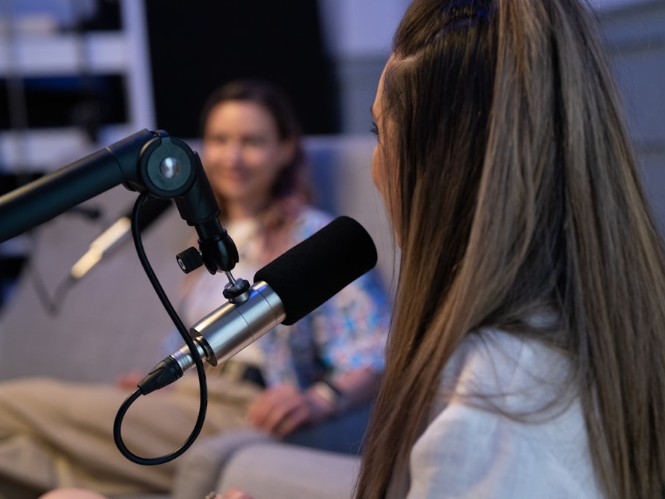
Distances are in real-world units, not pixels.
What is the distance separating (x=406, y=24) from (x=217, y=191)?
133 cm

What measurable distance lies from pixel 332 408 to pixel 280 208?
56 centimetres

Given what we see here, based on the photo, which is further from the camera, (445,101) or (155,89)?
(155,89)

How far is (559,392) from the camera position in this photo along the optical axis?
59cm

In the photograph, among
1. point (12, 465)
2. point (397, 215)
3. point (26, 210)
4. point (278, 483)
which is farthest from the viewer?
point (12, 465)

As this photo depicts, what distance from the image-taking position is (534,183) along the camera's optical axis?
609mm

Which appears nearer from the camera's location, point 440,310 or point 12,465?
point 440,310

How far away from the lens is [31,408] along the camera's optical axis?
1.43 meters

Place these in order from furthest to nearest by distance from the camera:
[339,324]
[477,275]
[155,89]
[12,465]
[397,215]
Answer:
[155,89], [339,324], [12,465], [397,215], [477,275]

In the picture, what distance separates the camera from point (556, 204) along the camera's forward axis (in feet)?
2.05

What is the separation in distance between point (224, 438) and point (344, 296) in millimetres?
524

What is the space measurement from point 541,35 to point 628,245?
18 centimetres

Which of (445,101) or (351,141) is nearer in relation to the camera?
(445,101)

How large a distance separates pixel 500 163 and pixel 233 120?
1.37m

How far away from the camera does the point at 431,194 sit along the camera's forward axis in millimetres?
647

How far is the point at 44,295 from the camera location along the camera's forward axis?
6.80 ft

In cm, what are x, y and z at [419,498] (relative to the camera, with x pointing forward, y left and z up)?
(58, -6, -18)

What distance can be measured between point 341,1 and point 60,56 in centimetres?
139

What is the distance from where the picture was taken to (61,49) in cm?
344

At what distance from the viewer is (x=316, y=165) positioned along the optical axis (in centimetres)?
186

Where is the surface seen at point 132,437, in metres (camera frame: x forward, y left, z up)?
(1.38, 0.35, -0.33)

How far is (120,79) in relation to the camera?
11.1 ft

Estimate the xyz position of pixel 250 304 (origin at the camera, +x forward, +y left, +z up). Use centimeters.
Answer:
(61, 6, -4)
